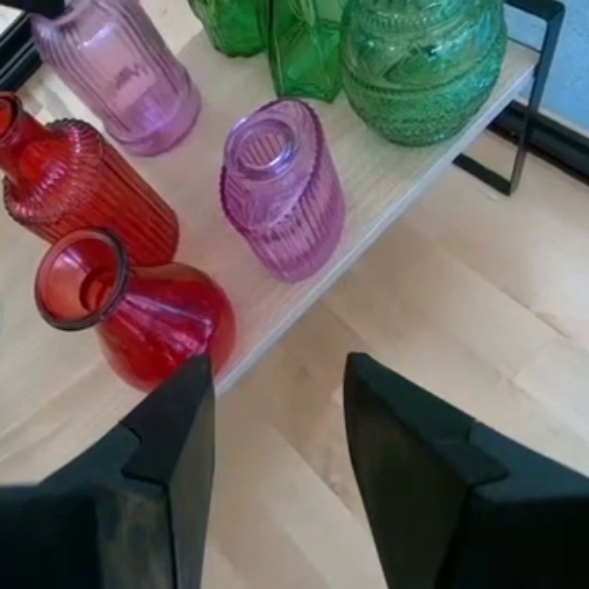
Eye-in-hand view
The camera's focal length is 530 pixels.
Where should a robot be, right or left of the red vase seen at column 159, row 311, to push it away from the side edge of the picture it's nearest?
Answer: left
Gust hitting the red vase on its centre-facing side: would it move right or left in the photo?
Answer: left
Was the camera aimed too far left to have the wide round lip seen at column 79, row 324 centred?
Answer: no
